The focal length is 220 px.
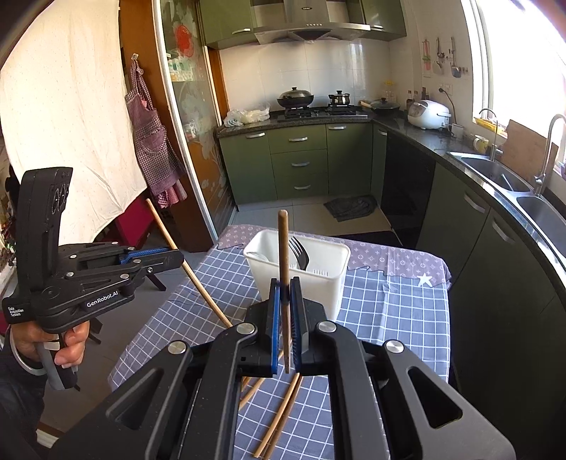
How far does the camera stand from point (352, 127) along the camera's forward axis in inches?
60.33

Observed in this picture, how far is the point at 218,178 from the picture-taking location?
5.584 ft

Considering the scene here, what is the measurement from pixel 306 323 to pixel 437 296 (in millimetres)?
422

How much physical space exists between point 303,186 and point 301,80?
3.549 ft

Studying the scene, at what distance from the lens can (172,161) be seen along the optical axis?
1167 millimetres

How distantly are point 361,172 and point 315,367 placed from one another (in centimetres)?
194.9

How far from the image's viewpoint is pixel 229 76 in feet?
5.577

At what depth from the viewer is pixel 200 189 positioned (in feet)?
4.323

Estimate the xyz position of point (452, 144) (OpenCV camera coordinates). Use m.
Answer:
(0.986, -0.511, 0.883)

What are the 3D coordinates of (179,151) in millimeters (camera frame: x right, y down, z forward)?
(-597, -480, 1123)

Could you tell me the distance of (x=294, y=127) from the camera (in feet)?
5.122

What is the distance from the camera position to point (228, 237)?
2.003 ft

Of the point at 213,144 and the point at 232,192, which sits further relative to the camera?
the point at 232,192

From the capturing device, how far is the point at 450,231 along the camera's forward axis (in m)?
0.768

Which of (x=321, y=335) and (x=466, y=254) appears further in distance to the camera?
(x=466, y=254)

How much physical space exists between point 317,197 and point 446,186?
4.351 feet

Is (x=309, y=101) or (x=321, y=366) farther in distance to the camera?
(x=309, y=101)

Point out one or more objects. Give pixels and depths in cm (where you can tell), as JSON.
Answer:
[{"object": "white utensil holder", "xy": [294, 271]}, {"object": "blue checked cloth", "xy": [389, 311], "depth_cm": 35.7}, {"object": "dark fork", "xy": [300, 253], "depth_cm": 32.2}]
